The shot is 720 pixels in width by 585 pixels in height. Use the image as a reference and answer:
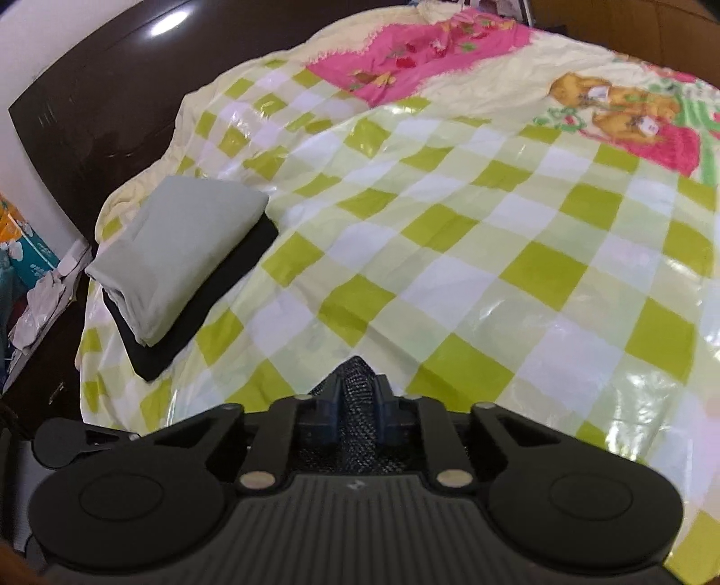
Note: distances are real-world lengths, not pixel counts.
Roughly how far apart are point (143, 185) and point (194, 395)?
26.25 inches

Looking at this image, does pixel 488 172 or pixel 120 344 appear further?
pixel 120 344

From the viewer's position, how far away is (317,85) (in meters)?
0.602

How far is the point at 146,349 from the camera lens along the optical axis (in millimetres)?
332

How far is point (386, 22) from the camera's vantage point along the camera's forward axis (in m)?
0.649

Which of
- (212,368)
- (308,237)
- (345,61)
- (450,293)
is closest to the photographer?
(450,293)

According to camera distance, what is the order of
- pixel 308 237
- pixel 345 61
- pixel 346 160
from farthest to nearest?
1. pixel 345 61
2. pixel 346 160
3. pixel 308 237

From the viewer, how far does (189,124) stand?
2.116 ft

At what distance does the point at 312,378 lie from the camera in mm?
250

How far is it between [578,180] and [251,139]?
0.566 meters

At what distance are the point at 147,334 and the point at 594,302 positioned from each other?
0.400 meters

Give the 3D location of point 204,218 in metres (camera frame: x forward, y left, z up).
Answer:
(0.371, 0.182, 0.103)

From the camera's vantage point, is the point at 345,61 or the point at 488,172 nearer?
the point at 488,172

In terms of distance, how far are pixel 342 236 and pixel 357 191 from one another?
84 mm

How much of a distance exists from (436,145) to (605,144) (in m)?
0.228

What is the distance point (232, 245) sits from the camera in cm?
35.8

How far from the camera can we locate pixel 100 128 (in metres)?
0.624

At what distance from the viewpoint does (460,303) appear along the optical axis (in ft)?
0.789

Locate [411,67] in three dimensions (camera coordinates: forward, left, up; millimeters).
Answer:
(650, -133, 560)

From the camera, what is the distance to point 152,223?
39.2 cm

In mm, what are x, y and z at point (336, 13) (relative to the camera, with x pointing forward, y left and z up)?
(781, 59, 929)

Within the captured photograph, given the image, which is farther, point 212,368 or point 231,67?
point 231,67

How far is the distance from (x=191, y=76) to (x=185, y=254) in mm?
711
